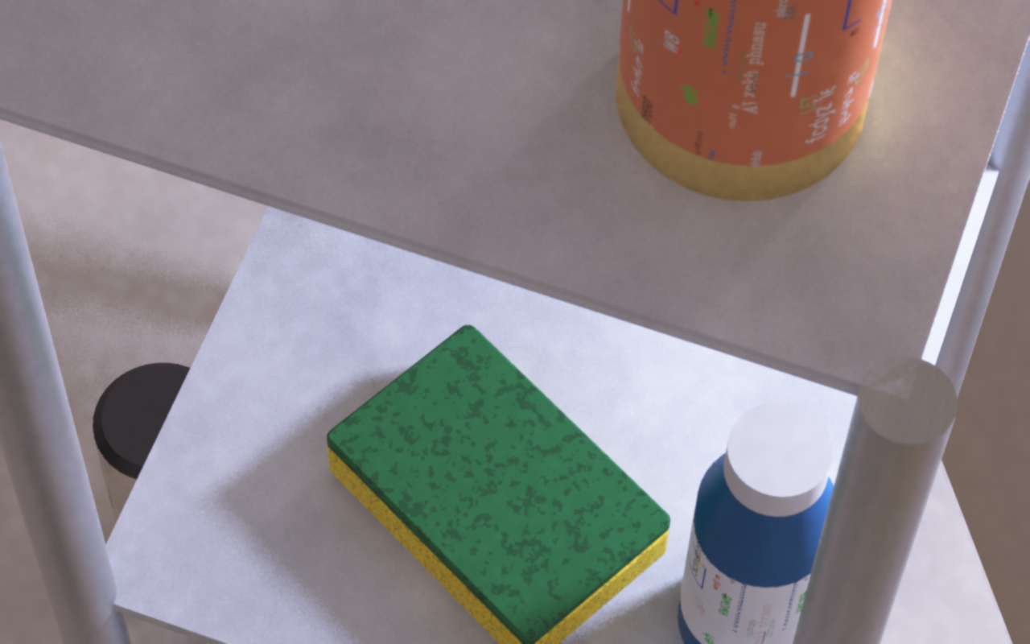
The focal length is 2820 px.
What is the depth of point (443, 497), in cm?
89.8
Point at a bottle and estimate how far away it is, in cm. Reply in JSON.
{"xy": [756, 530], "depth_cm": 81.2}
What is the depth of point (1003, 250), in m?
1.045
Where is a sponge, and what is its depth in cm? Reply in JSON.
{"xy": [497, 492], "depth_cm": 89.9}
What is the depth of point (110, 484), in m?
1.134
